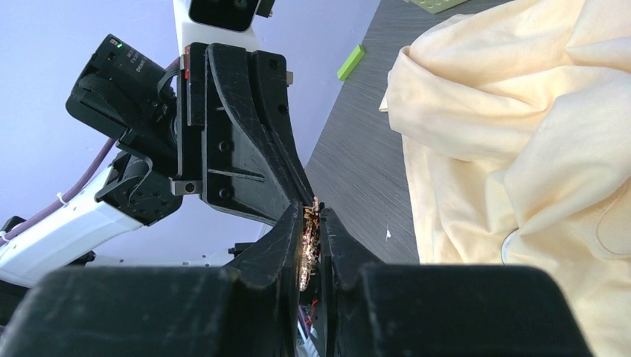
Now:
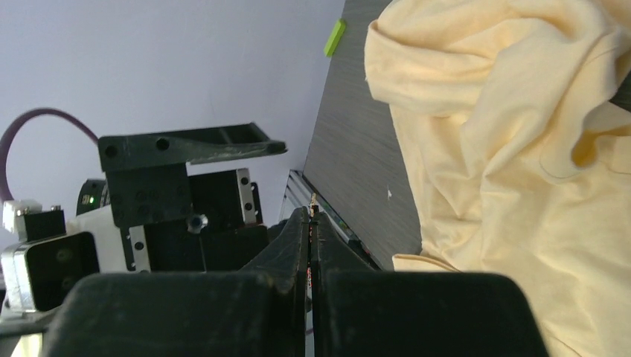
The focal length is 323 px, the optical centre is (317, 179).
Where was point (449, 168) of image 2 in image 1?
[467, 218]
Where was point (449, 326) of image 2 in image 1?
on the gripper
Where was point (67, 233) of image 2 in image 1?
moved
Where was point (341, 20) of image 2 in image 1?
[361, 46]
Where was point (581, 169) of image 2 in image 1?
out of view
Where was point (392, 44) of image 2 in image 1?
[424, 73]
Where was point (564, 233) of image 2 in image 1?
[605, 318]
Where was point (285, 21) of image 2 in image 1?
[303, 37]
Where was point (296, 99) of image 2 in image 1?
[300, 117]
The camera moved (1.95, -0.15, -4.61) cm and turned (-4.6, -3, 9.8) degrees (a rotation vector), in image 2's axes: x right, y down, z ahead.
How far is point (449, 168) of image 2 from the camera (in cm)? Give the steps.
Same point in image 1: (467, 218)
Lens distortion: small
With the camera's turn undone = (467, 218) rotated by (4.6, 3, -9.8) degrees = (490, 165)
Parallax in x = 490 − 449 = 41 px
Pixels from centre = 490 − 317 = 173 px
Depth = (focal length × move right − pixels from centre × move ahead) / parallax = (323 × 1.95 − 173 × (-4.61)) / 41 = (629.85 − (-797.53)) / 41 = 1427.38 / 41 = 34.8 cm
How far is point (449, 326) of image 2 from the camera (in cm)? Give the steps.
Same point in image 1: it moves with the camera, so can't triangulate
Depth ≈ 3.1 cm
